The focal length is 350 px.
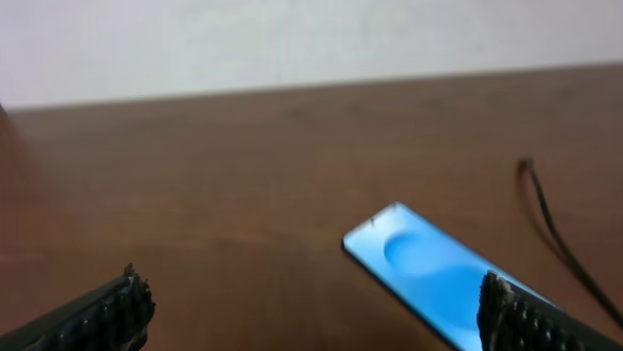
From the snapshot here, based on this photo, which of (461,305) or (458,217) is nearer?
(461,305)

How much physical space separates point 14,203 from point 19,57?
308 mm

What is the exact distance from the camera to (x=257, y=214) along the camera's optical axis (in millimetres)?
343

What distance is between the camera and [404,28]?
0.539 m

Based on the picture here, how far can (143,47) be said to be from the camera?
55.1cm

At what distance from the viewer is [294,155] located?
0.422m

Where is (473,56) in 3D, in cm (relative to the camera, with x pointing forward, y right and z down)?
(56.5, 26.9, -19.7)

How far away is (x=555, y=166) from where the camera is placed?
0.364 m

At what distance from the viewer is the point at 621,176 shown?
344mm

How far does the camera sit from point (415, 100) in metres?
0.518

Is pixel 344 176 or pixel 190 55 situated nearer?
pixel 344 176

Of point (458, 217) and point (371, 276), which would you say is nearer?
point (371, 276)

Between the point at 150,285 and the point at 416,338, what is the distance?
210 millimetres

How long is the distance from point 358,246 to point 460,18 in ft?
1.415

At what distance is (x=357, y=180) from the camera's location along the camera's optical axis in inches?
14.68

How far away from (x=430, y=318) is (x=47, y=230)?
0.365 meters

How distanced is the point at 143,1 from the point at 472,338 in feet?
1.914

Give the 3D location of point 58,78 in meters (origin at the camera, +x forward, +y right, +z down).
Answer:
(0.579, -0.420, -0.160)

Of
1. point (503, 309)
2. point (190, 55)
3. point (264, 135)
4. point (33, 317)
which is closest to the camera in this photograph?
point (503, 309)

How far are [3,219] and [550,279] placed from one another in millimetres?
518

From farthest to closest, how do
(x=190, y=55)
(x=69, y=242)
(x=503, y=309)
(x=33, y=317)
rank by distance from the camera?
1. (x=190, y=55)
2. (x=69, y=242)
3. (x=33, y=317)
4. (x=503, y=309)

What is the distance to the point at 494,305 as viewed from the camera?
0.087 m

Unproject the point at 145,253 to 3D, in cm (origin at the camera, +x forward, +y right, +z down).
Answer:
(31.3, -14.8, 6.9)
